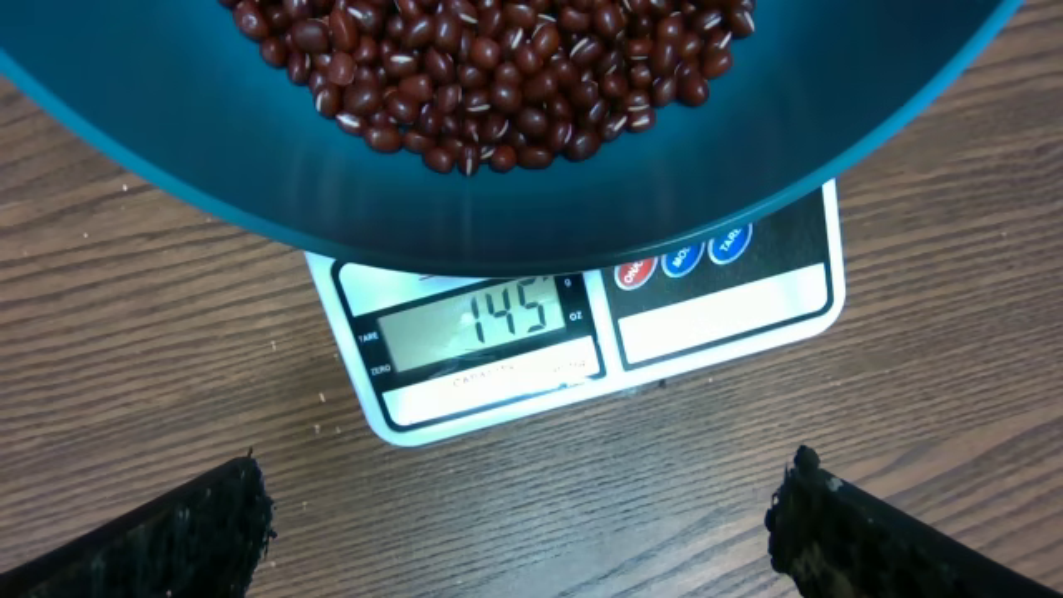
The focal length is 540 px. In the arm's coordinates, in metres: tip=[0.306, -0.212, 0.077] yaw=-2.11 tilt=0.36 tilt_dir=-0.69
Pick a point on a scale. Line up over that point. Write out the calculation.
Scale: at (474, 351)
Spot straight below the gripper: (517, 388)
Offset right in the picture ≈ -0.013 m
Offset up in the picture ≈ 0.012 m
Picture right, in the arm's axes = (cos(yaw), sin(yaw)) = (cos(-2.11), sin(-2.11)) = (-0.513, -0.858)
Picture up, in the arm's axes = (-sin(yaw), cos(yaw)) = (0.858, -0.513)
Move = offset right × picture right + offset up × picture up = -0.013 × (-0.513, -0.858) + 0.012 × (0.858, -0.513) = (0.017, 0.005) m
Goal = tip + move = (0.306, -0.212) + (0.017, 0.005) = (0.323, -0.207) m
Distance to move = √(0.017² + 0.005²) = 0.018 m
Already lined up (within 0.02 m)? 0.018 < 0.02, so yes
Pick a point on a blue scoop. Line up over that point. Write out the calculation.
Blue scoop: at (145, 72)
Spot straight below the gripper: (517, 388)
Offset right in the picture ≈ -0.062 m
Offset up in the picture ≈ 0.070 m
Picture right, in the arm's axes = (cos(yaw), sin(yaw)) = (cos(-2.11), sin(-2.11)) = (-0.513, -0.858)
Picture up, in the arm's axes = (-sin(yaw), cos(yaw)) = (0.858, -0.513)
Move = offset right × picture right + offset up × picture up = -0.062 × (-0.513, -0.858) + 0.070 × (0.858, -0.513) = (0.092, 0.017) m
Goal = tip + move = (0.306, -0.212) + (0.092, 0.017) = (0.398, -0.195) m
Distance to move = √(0.092² + 0.017²) = 0.094 m
Already lined up (within 0.02 m)? 0.094 ≥ 0.02, so no
